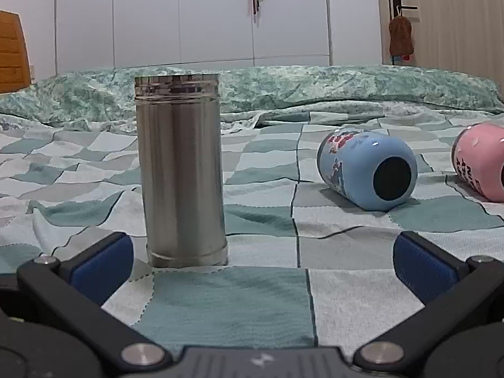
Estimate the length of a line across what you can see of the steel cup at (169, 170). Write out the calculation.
Actual span ≈ 5.8 cm
Endpoints: (140, 172), (221, 168)
Span in the image = √((221 - 140)² + (172 - 168)²) = 81 px
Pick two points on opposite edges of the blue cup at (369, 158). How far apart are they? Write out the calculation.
Actual span ≈ 7.7 cm
Endpoints: (355, 204), (378, 132)
Span in the image = √((378 - 355)² + (204 - 132)²) = 76 px
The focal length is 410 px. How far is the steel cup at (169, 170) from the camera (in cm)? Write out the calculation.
Distance = focal length × actual span / span in the image = 410 × 5.8 / 81 = 29.4 cm
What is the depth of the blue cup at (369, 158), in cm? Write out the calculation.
Distance = focal length × actual span / span in the image = 410 × 7.7 / 76 = 41.5 cm
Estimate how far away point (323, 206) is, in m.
0.435
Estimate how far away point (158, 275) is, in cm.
25.9
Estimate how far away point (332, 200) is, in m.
0.451
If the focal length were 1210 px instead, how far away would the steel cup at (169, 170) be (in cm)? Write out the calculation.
Distance = focal length × actual span / span in the image = 1210 × 5.8 / 81 = 86.6 cm
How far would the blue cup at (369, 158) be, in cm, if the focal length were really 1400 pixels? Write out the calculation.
Distance = focal length × actual span / span in the image = 1400 × 7.7 / 76 = 141.8 cm
